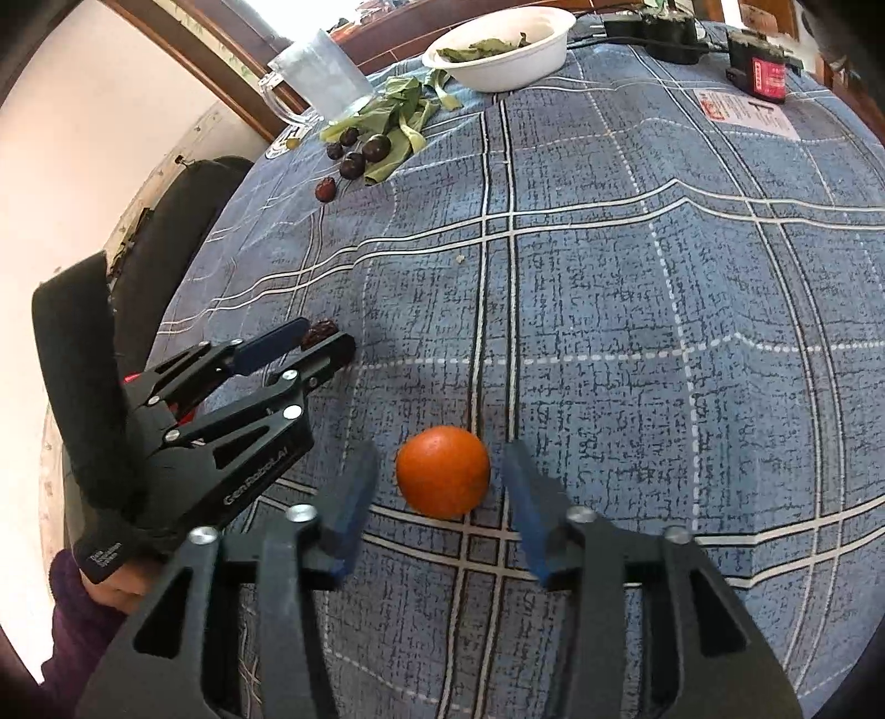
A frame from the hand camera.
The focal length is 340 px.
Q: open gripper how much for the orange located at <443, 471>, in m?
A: I'd say 0.032 m.
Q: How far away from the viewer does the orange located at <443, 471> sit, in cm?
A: The orange located at <443, 471> sits about 10.2 cm away.
